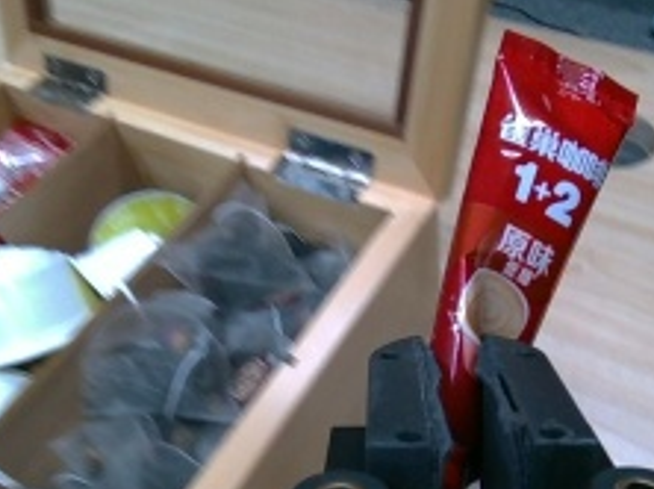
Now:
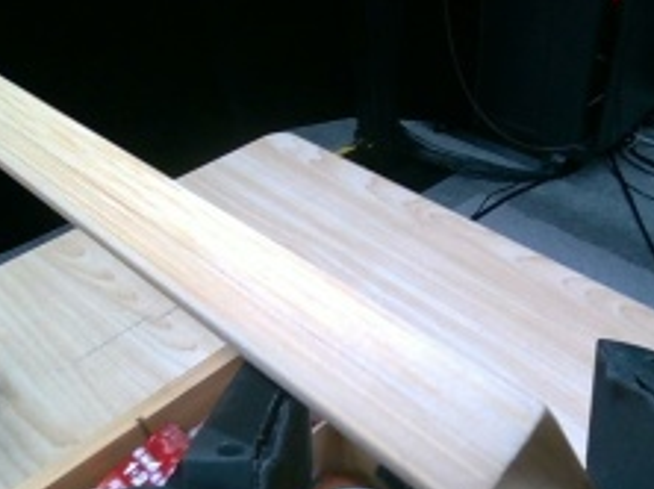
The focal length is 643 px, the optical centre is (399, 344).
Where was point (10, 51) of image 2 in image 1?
out of view
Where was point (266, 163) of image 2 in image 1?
out of view
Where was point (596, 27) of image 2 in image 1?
out of view
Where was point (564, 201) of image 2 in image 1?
hidden
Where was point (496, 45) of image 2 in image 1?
out of view
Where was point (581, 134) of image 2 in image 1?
out of view
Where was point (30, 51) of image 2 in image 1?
out of view
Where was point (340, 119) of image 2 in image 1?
out of view
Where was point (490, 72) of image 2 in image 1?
out of view
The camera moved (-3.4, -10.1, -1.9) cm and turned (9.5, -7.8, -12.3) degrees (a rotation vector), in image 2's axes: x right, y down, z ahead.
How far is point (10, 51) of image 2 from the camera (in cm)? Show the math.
Same point in image 1: out of view, so can't triangulate
Estimated depth ≈ 112.6 cm
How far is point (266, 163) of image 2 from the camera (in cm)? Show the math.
Same point in image 1: out of view, so can't triangulate
Estimated depth ≈ 61.9 cm
